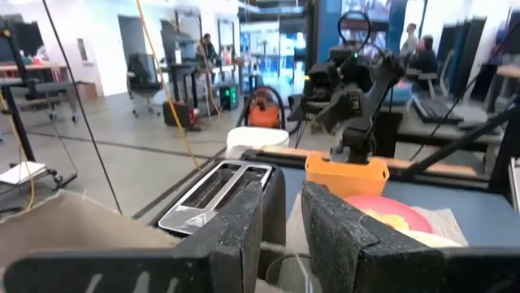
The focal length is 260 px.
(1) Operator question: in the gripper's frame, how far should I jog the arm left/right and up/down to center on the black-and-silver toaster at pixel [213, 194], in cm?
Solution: Left by 7.5 cm / down by 11.7 cm
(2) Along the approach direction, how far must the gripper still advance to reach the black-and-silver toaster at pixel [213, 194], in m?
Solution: 0.206 m
